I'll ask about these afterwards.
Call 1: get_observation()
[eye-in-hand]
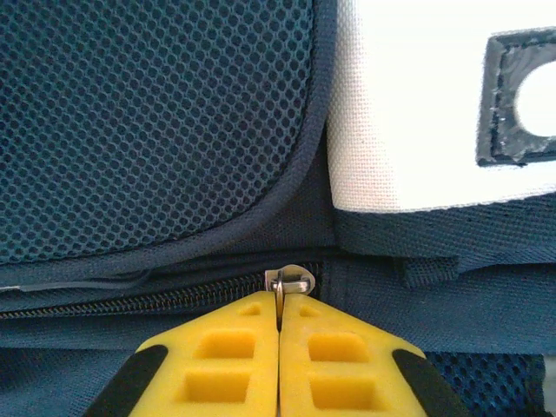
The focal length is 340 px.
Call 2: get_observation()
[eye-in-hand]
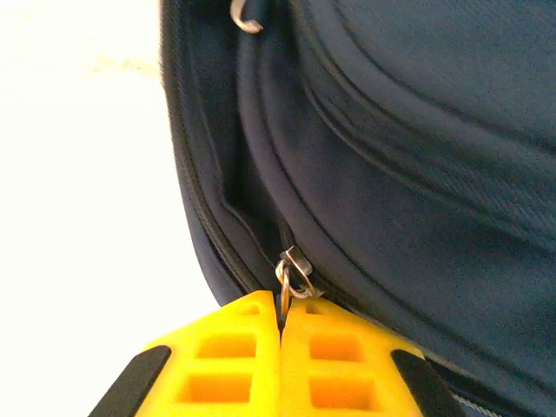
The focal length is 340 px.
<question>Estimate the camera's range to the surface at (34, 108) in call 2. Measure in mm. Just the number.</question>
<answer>183</answer>
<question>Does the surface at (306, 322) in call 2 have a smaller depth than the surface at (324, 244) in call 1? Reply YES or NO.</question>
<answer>YES</answer>
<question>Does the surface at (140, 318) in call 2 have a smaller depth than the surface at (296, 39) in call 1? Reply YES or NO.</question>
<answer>NO</answer>
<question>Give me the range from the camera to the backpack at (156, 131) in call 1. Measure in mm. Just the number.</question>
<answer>80</answer>
